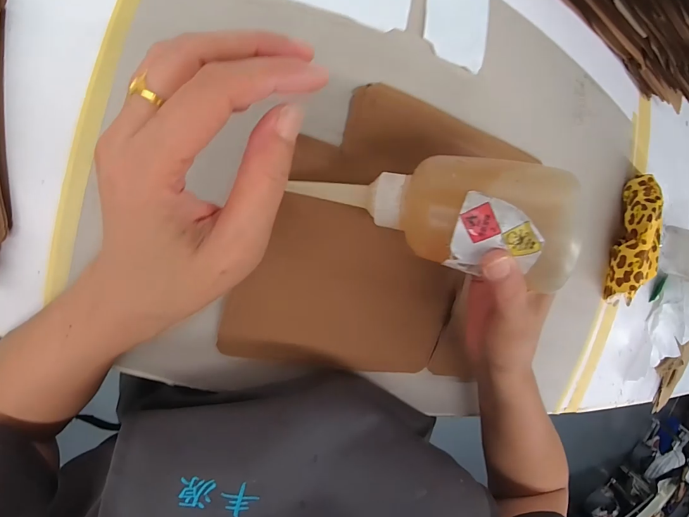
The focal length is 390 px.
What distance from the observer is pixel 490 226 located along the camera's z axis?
0.176m

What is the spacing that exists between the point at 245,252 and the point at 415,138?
17.0 cm

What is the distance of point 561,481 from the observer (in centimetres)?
29.4

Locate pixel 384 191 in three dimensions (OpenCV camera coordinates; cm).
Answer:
(2.2, -3.5, 20.5)

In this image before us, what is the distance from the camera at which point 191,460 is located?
16.5cm

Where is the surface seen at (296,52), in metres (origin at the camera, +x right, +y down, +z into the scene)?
(-0.015, -0.078, 0.133)

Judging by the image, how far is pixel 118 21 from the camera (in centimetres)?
17.5

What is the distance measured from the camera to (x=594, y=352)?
0.429 metres

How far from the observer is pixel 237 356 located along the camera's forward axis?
9.71 inches

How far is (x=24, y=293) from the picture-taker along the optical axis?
0.190 metres

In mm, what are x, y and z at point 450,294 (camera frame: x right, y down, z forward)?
(86, 28, 304)

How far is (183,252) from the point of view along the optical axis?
0.419 ft

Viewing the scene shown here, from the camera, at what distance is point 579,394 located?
439mm
